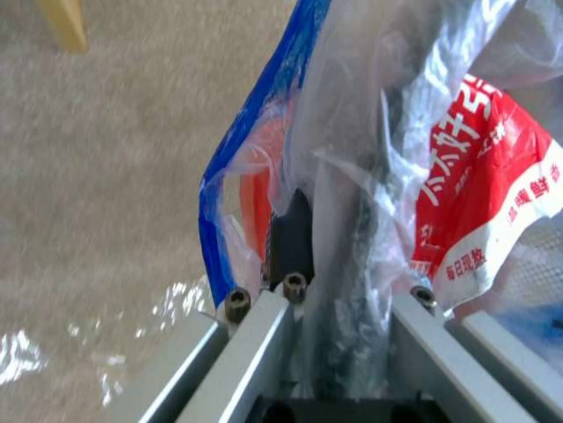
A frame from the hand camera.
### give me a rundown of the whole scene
A gripper with grey metal fingers is over a pile of crumpled packaging, with clear plastic between its fingers. There's a red and white piece with Chinese writing on the right and a blue-edged piece of plastic on the left. Underneath is a brownish-beige surface with shiny reflections at the lower left, and something yellowish pokes in at the top left.

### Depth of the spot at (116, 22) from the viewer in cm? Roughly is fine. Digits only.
44

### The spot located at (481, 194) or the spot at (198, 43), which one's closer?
spot located at (481, 194)

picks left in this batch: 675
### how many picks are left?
675 picks

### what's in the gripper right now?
crumpled clear plastic

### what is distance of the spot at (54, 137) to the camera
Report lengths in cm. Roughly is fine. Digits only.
41

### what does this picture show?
A close view of a metal gripper among crumpled plastic and red and white packaging, over a beige-brown surface.

